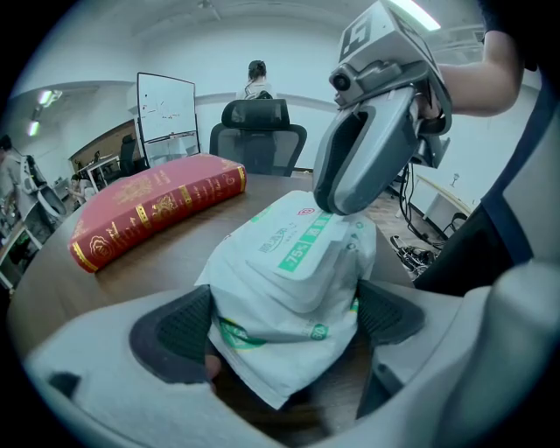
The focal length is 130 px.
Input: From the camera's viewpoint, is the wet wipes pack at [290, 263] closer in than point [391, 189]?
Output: yes
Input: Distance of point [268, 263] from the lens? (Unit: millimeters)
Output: approximately 85 millimeters
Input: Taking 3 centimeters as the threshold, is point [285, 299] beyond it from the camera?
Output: yes
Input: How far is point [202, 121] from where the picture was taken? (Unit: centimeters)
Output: approximately 199.1 centimeters
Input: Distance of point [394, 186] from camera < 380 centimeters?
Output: yes
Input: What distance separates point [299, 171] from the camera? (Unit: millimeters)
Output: approximately 2816 millimeters
